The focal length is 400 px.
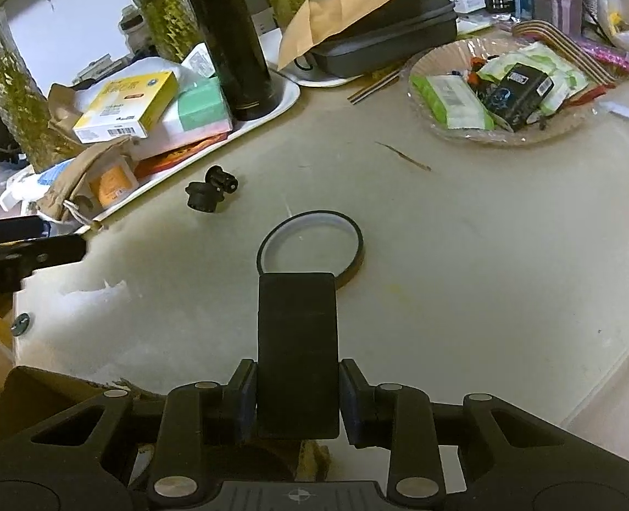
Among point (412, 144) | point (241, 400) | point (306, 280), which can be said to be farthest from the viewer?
point (412, 144)

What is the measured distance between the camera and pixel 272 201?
40.5cm

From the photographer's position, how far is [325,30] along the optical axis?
444 millimetres

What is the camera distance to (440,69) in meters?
0.47

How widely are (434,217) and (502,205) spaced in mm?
64

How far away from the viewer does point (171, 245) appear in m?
0.40

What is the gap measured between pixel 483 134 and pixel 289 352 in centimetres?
33.1

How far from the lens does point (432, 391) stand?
0.25m

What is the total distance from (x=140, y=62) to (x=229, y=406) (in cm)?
59.5

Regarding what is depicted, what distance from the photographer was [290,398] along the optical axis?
0.13 metres

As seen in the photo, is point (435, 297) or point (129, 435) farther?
point (435, 297)

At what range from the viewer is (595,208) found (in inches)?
12.12

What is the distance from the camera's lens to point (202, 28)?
42.5cm

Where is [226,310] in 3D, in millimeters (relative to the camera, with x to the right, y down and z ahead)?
(-72, 45, 333)

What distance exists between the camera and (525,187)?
1.116ft

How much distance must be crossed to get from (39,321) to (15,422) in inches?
7.08

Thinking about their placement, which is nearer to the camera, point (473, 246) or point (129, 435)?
point (129, 435)

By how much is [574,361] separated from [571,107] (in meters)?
0.29

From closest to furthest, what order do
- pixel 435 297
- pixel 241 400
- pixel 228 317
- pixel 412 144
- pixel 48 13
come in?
pixel 241 400, pixel 435 297, pixel 228 317, pixel 412 144, pixel 48 13

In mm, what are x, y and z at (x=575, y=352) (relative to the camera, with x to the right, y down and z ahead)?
(183, 65, 240)

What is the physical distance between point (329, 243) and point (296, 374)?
22.3cm

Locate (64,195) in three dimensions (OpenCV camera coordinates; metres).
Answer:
(-0.270, -0.068, 0.386)

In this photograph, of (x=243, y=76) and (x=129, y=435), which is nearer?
(x=129, y=435)
